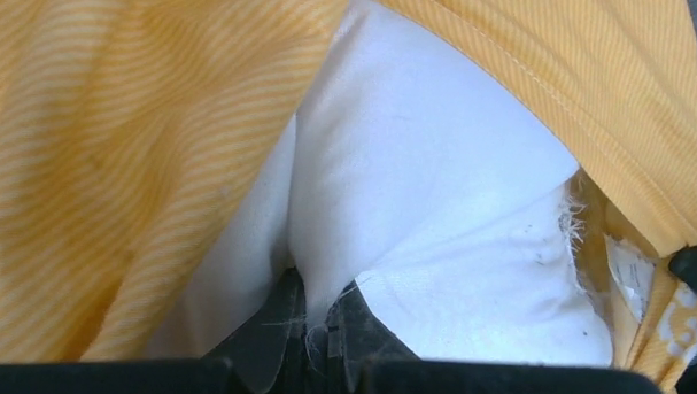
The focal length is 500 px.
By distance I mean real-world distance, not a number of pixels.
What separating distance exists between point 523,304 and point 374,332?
0.346 feet

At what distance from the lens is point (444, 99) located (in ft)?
0.517

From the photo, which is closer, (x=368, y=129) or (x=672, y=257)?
(x=368, y=129)

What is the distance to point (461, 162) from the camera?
15.8 centimetres

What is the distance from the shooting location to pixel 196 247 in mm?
113

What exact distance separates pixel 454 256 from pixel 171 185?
9.1cm

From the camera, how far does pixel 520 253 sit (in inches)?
6.97

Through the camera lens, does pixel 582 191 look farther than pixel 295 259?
Yes

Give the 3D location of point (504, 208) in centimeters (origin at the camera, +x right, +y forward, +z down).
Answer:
(5.2, 16.7, 0.4)

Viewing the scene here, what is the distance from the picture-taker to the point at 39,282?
0.371 feet

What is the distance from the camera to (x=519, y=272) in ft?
0.581

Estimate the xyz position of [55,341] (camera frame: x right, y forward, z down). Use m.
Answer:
(-0.071, 0.114, 0.035)

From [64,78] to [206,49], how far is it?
0.036m

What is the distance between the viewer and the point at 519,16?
0.171 meters

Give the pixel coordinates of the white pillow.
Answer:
[432,195]

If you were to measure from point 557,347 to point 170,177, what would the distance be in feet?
0.501

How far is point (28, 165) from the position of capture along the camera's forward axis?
0.115 meters

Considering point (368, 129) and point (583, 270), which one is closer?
point (368, 129)
